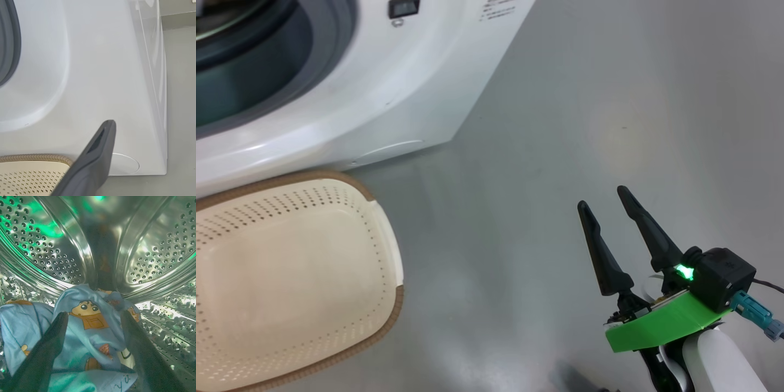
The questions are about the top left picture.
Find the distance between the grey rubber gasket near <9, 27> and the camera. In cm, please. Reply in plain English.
The grey rubber gasket near <9, 27> sits about 26.6 cm away.
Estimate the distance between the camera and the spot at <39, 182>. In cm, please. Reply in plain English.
Approximately 50.8 cm.
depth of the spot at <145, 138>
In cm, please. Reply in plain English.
34.0 cm or so.
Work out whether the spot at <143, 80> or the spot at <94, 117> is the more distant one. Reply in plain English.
The spot at <94, 117>, it's more distant.
